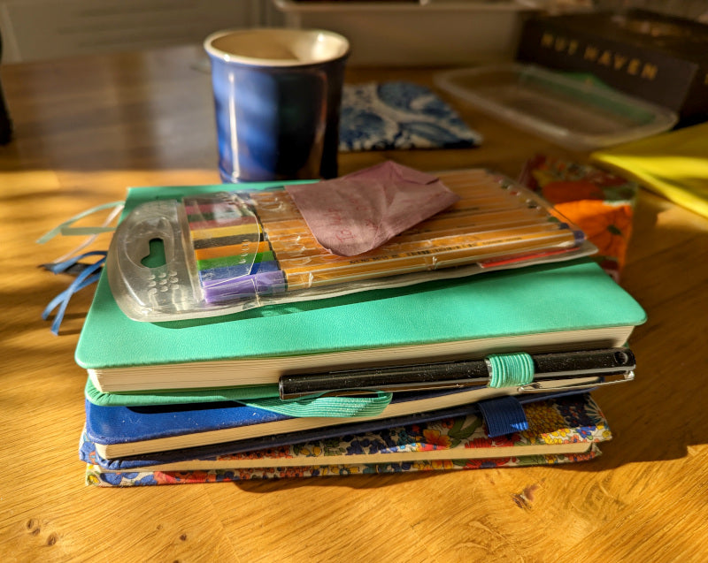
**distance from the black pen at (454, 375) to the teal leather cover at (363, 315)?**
Roughly 41 mm in a straight line.

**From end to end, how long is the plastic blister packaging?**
Probably 190 mm.

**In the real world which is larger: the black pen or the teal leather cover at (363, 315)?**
the teal leather cover

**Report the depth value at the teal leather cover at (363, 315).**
It's 302 mm away.

